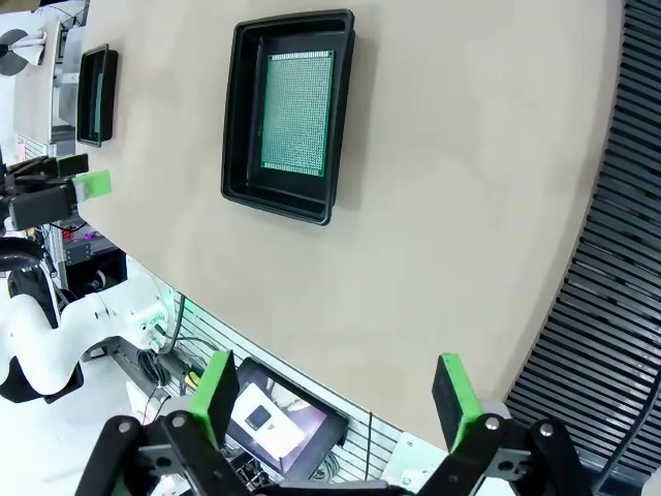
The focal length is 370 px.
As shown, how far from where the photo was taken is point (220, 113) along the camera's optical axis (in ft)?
1.31

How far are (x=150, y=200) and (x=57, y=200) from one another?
0.971 ft

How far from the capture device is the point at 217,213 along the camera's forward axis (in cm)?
44.3

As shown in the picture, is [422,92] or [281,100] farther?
[281,100]

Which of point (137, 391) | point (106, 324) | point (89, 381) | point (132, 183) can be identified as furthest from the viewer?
point (89, 381)

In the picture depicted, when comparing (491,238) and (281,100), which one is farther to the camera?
(281,100)

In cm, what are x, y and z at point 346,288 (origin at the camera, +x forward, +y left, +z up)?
(36.3, -1.7, -3.0)

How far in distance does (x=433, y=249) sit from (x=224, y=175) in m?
0.23

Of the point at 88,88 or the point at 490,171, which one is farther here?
the point at 88,88

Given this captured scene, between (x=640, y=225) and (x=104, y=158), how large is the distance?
0.79 m

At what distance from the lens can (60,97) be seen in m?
1.47

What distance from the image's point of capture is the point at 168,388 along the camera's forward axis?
974 mm

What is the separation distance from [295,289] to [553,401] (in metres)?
0.28

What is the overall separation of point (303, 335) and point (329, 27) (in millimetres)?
321

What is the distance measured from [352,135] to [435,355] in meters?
0.21

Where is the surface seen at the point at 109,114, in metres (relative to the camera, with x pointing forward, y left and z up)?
(0.542, 0.391, 0.256)

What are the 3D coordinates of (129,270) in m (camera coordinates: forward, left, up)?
(0.896, 0.538, -0.032)

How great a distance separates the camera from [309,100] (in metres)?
0.33

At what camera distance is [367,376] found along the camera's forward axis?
37.7 centimetres

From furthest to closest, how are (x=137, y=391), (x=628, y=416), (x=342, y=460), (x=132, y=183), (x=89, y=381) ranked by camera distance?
(x=89, y=381)
(x=137, y=391)
(x=342, y=460)
(x=132, y=183)
(x=628, y=416)

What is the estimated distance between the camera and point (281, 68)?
33.6 centimetres

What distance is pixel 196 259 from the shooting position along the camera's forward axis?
49.5 centimetres

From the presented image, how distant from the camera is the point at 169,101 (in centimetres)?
44.9
